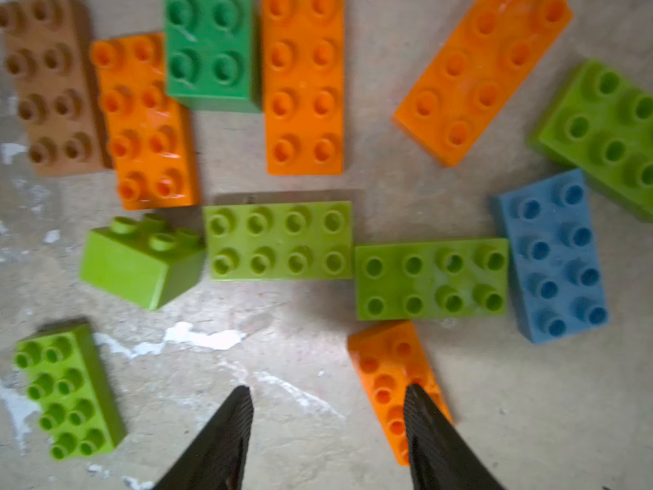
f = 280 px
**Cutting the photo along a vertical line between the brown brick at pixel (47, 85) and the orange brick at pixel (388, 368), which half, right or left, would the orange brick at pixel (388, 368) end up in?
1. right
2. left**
1

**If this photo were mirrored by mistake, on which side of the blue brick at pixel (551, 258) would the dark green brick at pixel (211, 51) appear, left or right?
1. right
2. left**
1

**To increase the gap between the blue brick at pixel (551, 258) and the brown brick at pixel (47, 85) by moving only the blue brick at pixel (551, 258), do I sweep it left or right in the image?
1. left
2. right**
2

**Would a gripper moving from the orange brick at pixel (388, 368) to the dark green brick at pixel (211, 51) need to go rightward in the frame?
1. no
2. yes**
1

